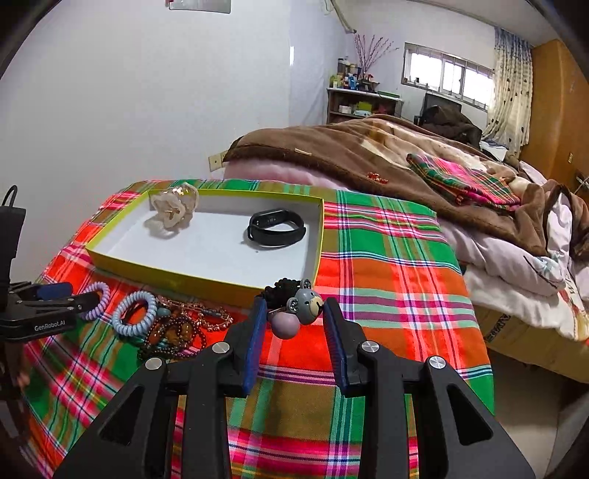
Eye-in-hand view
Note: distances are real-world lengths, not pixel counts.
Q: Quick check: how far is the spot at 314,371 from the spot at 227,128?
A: 131.9 cm.
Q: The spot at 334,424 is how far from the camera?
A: 11.5 cm.
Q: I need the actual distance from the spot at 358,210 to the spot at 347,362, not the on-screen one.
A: 27.4 cm.
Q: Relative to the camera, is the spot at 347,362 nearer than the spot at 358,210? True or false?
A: True.
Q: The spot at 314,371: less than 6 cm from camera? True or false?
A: False.
